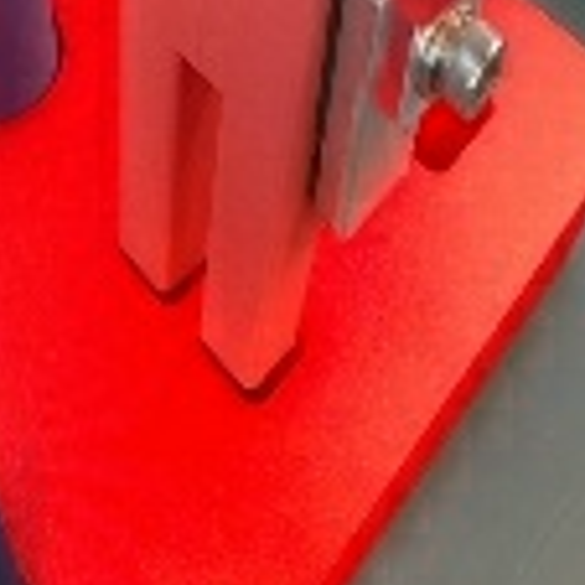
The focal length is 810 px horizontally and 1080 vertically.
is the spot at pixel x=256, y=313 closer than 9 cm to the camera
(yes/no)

No

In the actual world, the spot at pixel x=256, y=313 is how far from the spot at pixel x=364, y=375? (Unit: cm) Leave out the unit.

3.6

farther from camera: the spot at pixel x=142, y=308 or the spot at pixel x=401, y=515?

spot at pixel x=401, y=515

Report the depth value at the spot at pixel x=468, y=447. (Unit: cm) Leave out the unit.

22.6

